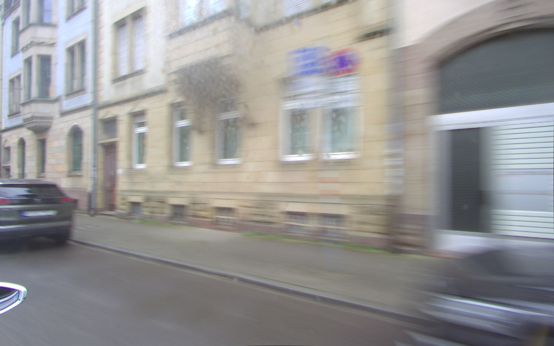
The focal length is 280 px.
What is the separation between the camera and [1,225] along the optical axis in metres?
5.84

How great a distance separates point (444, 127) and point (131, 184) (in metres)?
10.3

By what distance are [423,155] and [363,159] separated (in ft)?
3.73

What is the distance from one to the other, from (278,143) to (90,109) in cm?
1000

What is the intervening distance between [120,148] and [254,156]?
651 cm

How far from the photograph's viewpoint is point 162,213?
9590 mm

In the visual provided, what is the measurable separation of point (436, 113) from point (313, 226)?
3423mm

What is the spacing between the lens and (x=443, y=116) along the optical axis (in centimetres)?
549

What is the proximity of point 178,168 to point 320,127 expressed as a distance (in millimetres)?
5099

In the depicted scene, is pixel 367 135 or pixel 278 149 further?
pixel 278 149

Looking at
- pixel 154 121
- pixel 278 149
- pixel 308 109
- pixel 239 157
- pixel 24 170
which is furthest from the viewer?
pixel 24 170

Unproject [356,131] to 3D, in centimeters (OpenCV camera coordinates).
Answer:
(180, -101, 645)

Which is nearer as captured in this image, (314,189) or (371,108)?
(371,108)

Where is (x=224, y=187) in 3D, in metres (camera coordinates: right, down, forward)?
(-1.54, 0.25, 8.22)

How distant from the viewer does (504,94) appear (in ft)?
16.4

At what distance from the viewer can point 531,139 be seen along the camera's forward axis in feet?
15.7

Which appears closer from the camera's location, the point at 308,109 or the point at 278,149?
the point at 308,109

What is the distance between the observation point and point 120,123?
36.4ft

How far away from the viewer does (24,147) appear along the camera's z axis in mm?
17094

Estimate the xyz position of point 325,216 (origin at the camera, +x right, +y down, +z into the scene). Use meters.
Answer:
(1.13, 0.87, 6.65)

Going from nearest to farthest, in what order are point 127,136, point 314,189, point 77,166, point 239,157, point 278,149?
point 314,189 → point 278,149 → point 239,157 → point 127,136 → point 77,166

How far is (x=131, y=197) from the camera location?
34.8ft

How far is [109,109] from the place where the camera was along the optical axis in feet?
38.3
